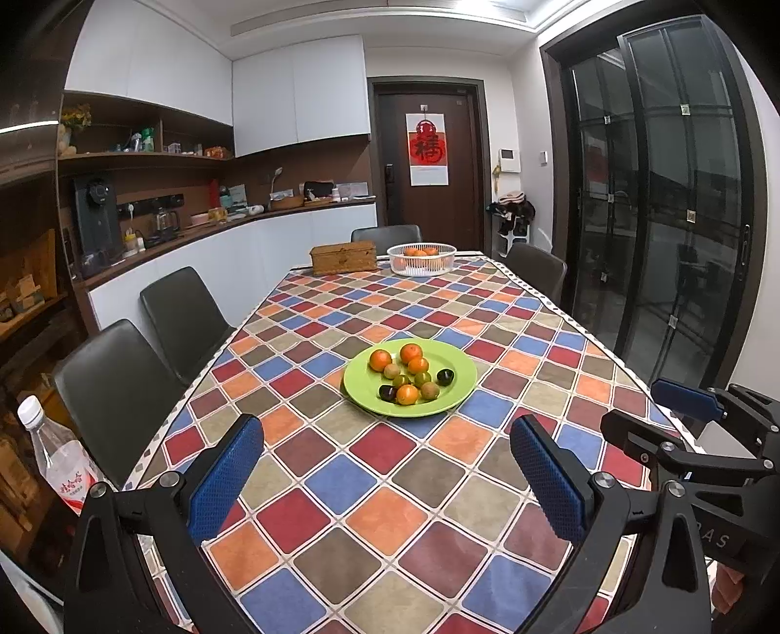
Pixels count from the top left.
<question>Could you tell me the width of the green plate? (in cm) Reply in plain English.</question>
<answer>About 21.7 cm.</answer>
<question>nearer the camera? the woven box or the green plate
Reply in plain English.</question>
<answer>Pretty sure it's the green plate.</answer>
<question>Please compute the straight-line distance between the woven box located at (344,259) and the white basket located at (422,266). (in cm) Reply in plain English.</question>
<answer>Straight line: 29.7 cm.</answer>
